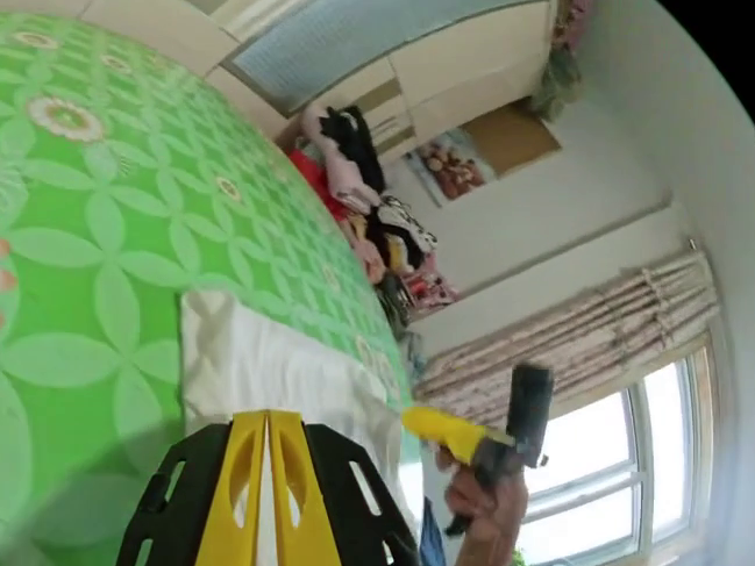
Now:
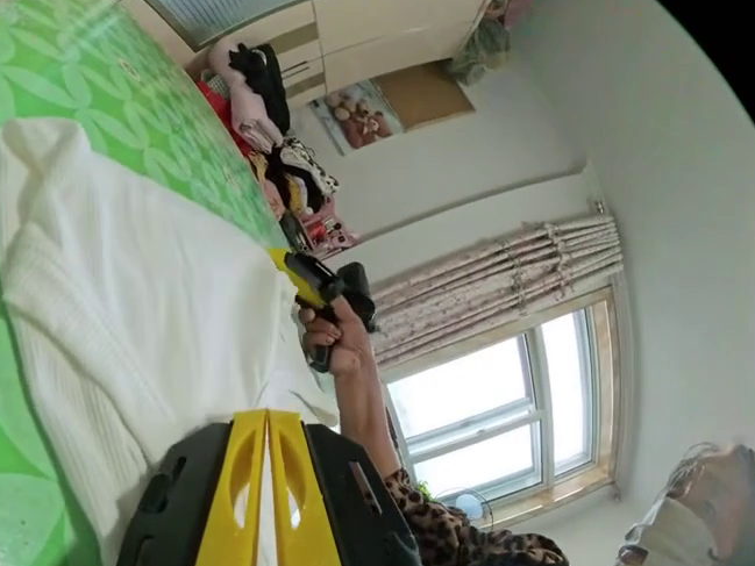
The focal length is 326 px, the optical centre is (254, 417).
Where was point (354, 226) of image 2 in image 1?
[454, 280]
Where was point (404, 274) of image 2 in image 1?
[505, 331]
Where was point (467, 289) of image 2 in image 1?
[569, 346]
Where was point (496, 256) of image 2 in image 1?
[597, 308]
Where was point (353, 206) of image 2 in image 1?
[452, 260]
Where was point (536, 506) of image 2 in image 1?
out of view
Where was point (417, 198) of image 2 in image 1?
[515, 248]
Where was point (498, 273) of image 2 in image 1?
[599, 327]
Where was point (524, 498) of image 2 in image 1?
out of view
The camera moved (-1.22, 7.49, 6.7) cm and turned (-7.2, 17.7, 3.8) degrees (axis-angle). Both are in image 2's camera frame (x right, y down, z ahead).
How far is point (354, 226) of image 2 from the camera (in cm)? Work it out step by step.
In image 1: (454, 280)
Lens distortion: too large to triangulate
Depth ≈ 191.2 cm
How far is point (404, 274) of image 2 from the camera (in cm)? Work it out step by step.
In image 1: (505, 331)
Lens distortion: too large to triangulate
Depth ≈ 184.7 cm
